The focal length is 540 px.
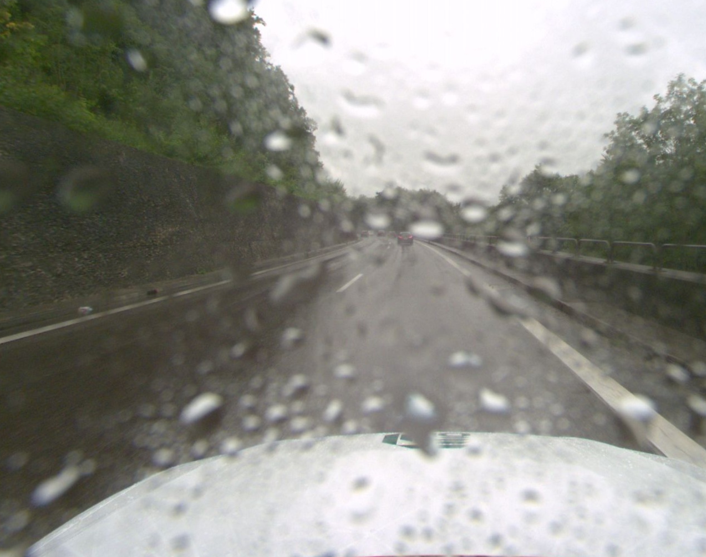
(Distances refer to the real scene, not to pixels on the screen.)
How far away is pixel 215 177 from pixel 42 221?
459 inches

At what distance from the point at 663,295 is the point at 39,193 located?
12.5 m

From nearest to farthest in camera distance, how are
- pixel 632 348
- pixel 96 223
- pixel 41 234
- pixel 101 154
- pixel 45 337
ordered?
pixel 632 348 → pixel 45 337 → pixel 41 234 → pixel 96 223 → pixel 101 154

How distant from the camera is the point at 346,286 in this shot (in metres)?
15.6

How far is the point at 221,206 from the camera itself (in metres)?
23.2

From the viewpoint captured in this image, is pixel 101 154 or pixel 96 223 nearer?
pixel 96 223

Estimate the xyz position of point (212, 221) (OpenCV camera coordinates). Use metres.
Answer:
(-5.32, -2.30, 21.89)

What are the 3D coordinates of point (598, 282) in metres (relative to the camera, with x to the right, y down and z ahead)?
(4.68, 0.09, 9.73)

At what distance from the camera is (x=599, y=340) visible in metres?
6.96

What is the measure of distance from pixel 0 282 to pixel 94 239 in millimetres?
3221

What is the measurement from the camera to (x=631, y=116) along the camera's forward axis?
28916 millimetres

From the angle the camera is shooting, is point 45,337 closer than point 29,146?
Yes

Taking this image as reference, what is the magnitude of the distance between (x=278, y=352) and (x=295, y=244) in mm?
28622

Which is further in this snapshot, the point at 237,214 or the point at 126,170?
the point at 237,214

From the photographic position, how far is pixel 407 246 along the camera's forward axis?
6048 cm

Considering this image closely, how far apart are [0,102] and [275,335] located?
9677 mm

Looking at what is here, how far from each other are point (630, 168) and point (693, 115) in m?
4.75

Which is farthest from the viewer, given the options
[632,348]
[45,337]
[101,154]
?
[101,154]

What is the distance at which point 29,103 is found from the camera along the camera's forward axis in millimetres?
13428

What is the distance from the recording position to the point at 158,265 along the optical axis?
16567 millimetres

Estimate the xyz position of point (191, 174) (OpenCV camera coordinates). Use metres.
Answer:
(-5.95, -3.93, 20.95)

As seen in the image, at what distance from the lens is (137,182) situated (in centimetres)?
1688

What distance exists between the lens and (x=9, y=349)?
319 inches
